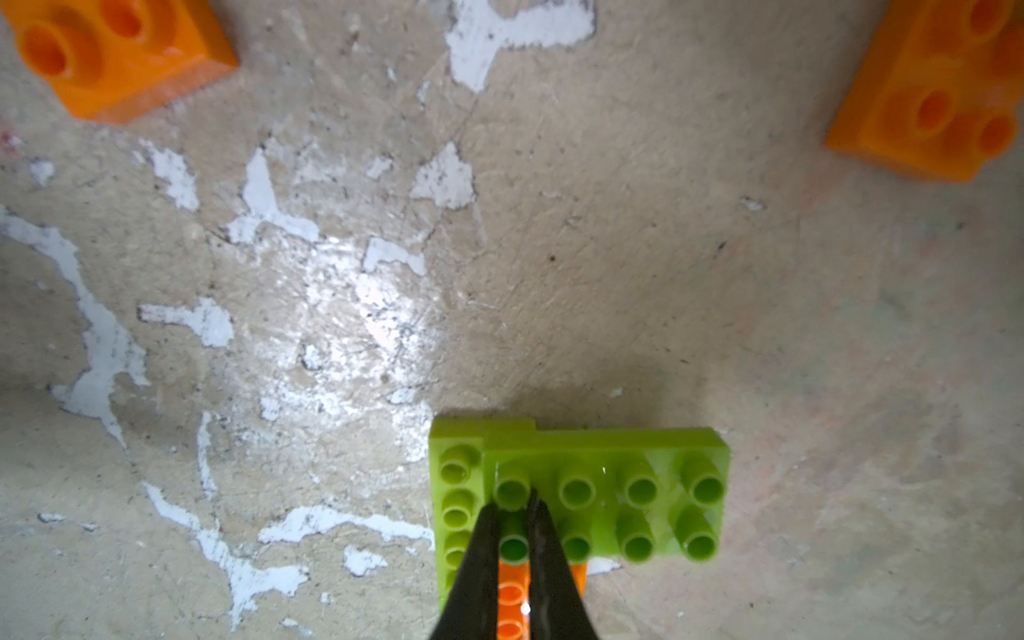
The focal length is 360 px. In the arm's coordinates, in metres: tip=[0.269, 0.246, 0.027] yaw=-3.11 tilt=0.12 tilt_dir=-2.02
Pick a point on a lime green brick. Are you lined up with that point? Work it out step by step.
Lime green brick: pixel (610, 487)
Where the gripper would land: (512, 524)
Gap right in the picture ≈ 0.025 m
Gap up in the picture ≈ 0.012 m
Picture right, in the arm's axes = (cos(yaw), sin(yaw)) = (cos(-3.11), sin(-3.11)) = (-1.000, -0.032)
Picture up, in the arm's axes = (-sin(yaw), cos(yaw)) = (0.032, -1.000)
Move = gap right · picture right + gap up · picture up = 0.025 · (-1.000, -0.032) + 0.012 · (0.032, -1.000) = (-0.025, -0.013) m
Goal = tip + move = (0.269, 0.246) + (-0.025, -0.013) = (0.244, 0.233) m
Distance to move = √((-0.025)² + (-0.013)²) = 0.028 m
Lined up (within 0.02 m)? 0.028 ≥ 0.02, so no
